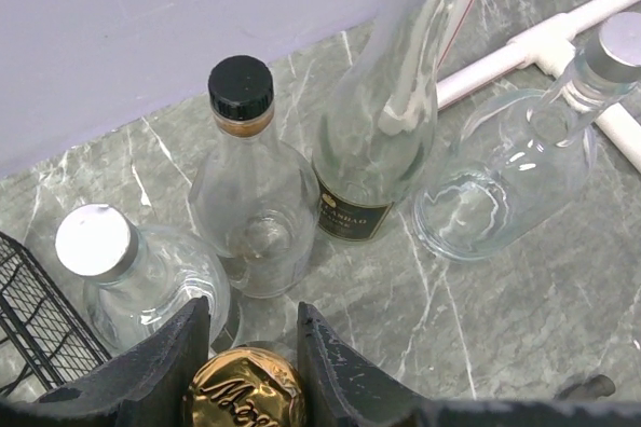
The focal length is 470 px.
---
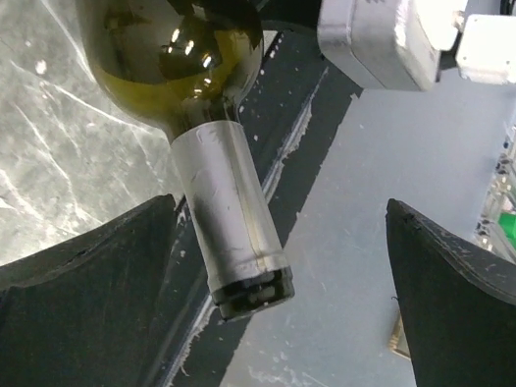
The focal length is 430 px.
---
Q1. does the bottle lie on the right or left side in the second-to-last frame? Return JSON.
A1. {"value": "right"}

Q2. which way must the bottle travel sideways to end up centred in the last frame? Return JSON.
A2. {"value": "right"}

